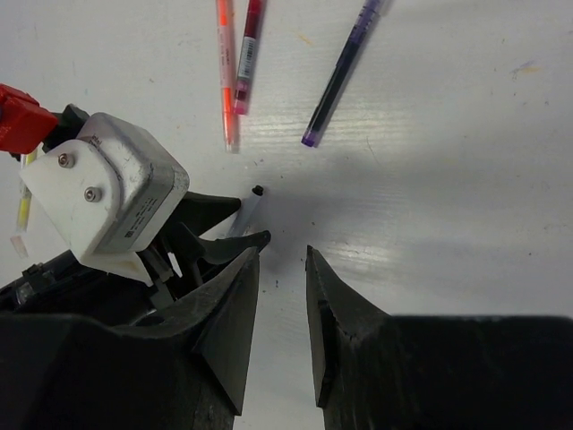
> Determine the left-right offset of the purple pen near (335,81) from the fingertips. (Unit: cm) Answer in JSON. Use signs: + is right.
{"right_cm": 3.3}
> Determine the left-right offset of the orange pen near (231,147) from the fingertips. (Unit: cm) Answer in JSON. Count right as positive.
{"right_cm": -4.9}
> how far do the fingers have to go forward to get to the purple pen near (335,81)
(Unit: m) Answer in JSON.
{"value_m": 0.144}
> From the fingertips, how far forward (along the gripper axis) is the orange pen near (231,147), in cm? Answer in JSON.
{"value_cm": 15.2}
